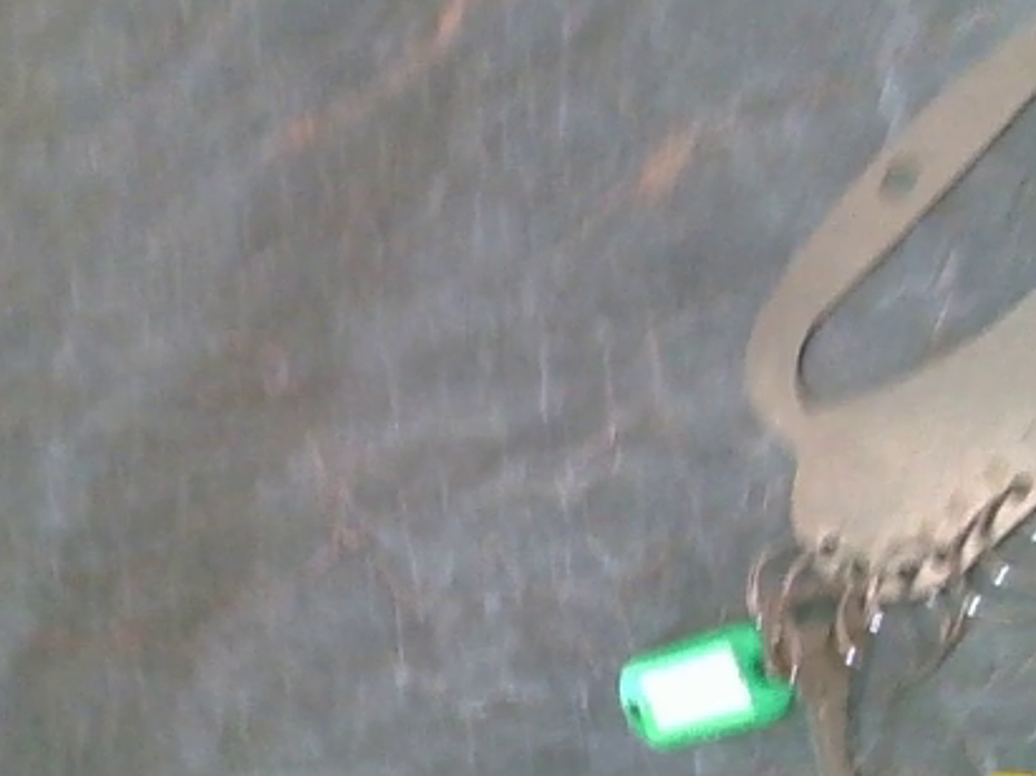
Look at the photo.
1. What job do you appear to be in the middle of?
Possibly handling a tagged brown item
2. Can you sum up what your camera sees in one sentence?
A green plastic tag with a white label is attached to a brown, strap-like item with small metal-tipped strands, lying on a mottled grey surface.
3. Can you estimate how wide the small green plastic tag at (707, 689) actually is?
22 mm.
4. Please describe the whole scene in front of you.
Most of the view is a grey, streaky, stone-like surface with some rusty orange marks. On the right lies a brownish item with a curved strap and a row of holes with thin strands through them, running partly out of view. A bright green tag with a blank-looking white label sits beside it near the bottom.
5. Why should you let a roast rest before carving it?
Resting lets the juices settle back into the meat, so it stays moister when cut.
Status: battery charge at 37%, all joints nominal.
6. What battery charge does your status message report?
37%
